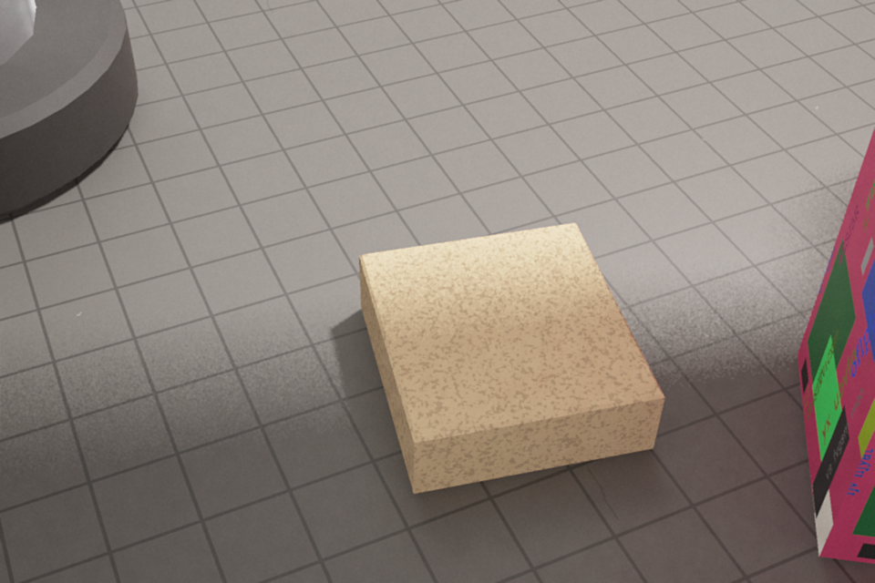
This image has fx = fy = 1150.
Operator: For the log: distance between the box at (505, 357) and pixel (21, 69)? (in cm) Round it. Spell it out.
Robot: nineteen centimetres
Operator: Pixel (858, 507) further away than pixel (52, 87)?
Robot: nope
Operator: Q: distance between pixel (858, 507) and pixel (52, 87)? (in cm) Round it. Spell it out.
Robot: twenty-seven centimetres
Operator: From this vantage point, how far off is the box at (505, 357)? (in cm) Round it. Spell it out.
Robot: thirty centimetres
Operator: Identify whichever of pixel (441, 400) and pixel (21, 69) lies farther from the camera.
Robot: pixel (21, 69)
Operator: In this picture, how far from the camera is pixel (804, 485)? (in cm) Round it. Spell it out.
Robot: thirty centimetres
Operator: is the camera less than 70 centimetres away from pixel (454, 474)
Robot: yep
